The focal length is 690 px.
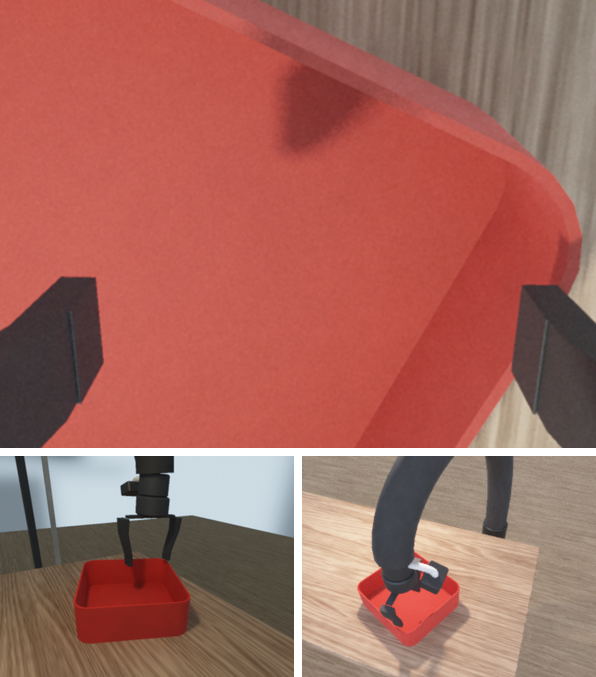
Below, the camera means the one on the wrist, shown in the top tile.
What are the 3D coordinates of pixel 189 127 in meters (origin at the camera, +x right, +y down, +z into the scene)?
(-0.035, -0.031, 0.222)

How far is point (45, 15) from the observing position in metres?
0.21

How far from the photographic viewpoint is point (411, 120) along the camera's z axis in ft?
0.71

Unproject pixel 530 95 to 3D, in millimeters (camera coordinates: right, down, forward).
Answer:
(73, -40, 214)

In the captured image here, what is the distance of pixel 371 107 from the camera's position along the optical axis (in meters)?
0.22

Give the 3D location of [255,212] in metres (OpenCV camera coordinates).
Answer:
(-0.014, -0.004, 0.230)

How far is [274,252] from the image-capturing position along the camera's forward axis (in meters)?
0.23

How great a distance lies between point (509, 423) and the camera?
0.833ft

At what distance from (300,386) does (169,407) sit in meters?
0.05

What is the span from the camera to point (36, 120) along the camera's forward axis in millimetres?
225

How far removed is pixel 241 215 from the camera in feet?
0.76

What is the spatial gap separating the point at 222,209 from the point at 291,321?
0.154 ft

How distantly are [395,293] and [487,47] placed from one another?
0.09 m

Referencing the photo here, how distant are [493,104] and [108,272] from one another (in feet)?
0.46

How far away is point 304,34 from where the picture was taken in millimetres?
176

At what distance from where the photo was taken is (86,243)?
23.9cm

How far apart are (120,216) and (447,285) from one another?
0.11 metres

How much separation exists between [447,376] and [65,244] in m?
0.14
